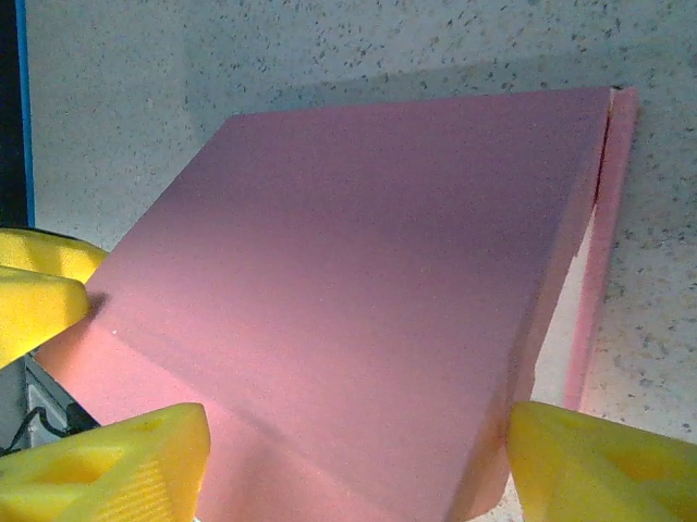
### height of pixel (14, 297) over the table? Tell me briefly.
Pixel (14, 297) is 0.140 m above the table.

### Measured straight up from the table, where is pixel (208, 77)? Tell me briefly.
Relative to the table, the height of pixel (208, 77) is 0.000 m.

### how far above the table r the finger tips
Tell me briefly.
The fingertips are 0.108 m off the table.

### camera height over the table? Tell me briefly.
The lens's height over the table is 0.178 m.

